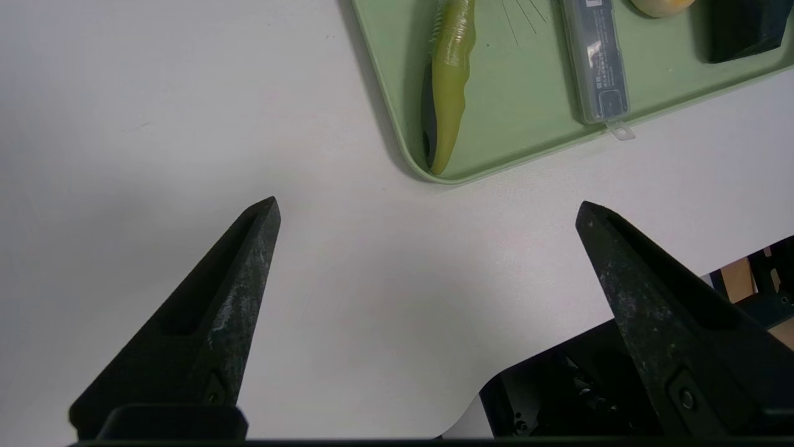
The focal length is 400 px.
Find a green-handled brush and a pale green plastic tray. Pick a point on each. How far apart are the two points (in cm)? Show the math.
Green-handled brush: at (445, 72), depth ≈ 25.0 cm
Pale green plastic tray: at (519, 125), depth ≈ 29.1 cm
Offset in the image plane ≈ 6.4 cm
Depth offset = 29.1 - 25.0 = 4.1 cm
Distance = sqrt(offset in the image plane^2 + depth offset^2) = sqrt(6.4^2 + 4.1^2) = 7.6 cm
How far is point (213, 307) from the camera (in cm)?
8.2
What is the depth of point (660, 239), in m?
0.325
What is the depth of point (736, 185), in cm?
34.0
